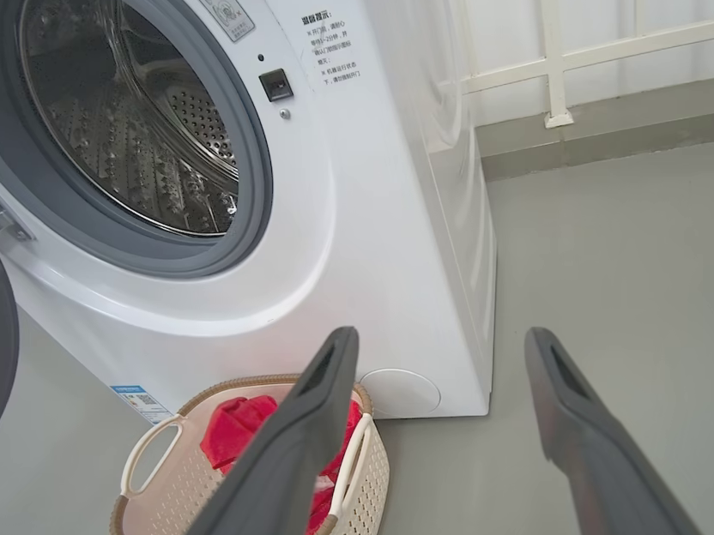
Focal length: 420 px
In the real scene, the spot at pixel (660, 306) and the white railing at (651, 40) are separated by 31 inches, point to point.
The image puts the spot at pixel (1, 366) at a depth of 21 inches.
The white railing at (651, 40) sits 39 inches from the camera.
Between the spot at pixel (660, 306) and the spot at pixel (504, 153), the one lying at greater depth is the spot at pixel (504, 153).
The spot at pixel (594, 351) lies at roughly 23 inches from the camera.
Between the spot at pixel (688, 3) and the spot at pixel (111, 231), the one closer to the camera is the spot at pixel (111, 231).
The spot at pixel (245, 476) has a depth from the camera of 3 inches.
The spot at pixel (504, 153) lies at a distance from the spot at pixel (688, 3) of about 22 inches.
